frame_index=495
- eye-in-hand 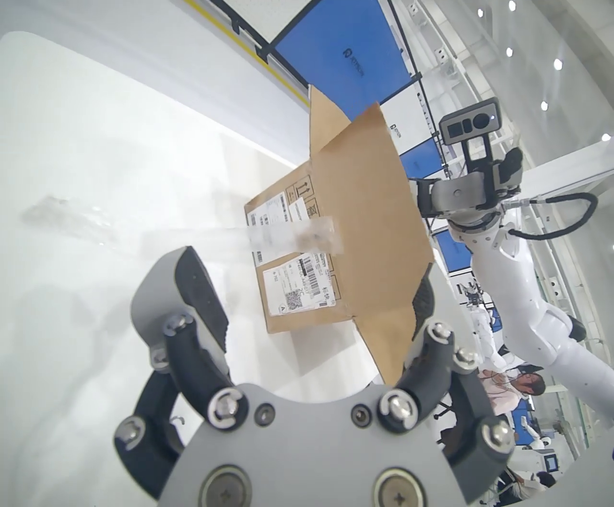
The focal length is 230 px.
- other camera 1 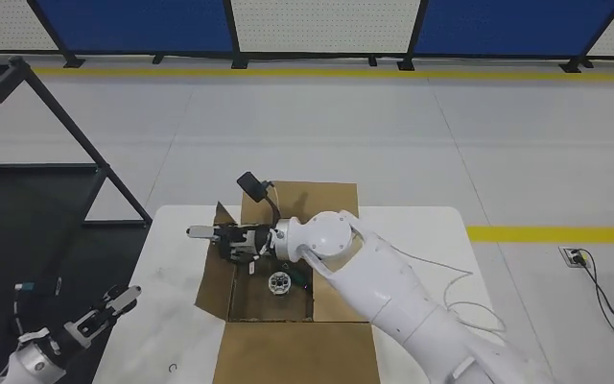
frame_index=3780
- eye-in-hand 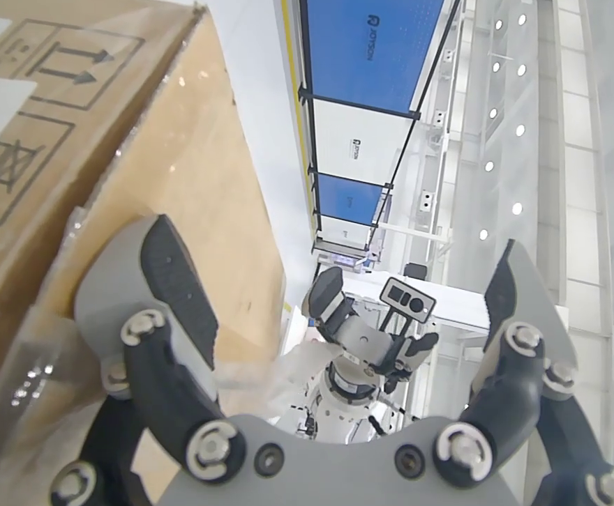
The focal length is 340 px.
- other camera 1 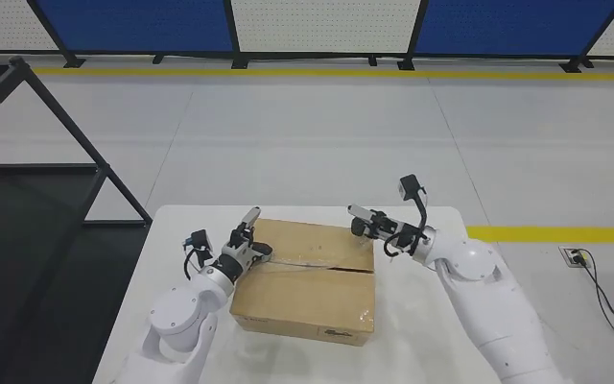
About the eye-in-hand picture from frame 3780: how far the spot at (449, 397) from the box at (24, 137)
~7526mm

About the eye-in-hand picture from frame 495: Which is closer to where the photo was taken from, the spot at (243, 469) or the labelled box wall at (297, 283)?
the spot at (243, 469)

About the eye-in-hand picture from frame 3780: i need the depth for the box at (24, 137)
~91mm

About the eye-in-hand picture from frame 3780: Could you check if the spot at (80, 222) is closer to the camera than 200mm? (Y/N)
Y

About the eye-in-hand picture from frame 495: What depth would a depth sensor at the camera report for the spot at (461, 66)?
~4464mm

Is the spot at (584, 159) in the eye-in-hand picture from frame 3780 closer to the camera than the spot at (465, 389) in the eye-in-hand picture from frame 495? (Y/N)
N

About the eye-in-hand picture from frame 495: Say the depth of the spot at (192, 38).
~1343mm

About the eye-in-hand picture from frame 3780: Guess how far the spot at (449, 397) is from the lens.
~6439mm

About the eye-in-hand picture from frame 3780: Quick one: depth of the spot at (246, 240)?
~213mm

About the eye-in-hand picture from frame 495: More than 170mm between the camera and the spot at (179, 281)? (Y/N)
N

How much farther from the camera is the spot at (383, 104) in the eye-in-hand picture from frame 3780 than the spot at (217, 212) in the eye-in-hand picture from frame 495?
2439mm

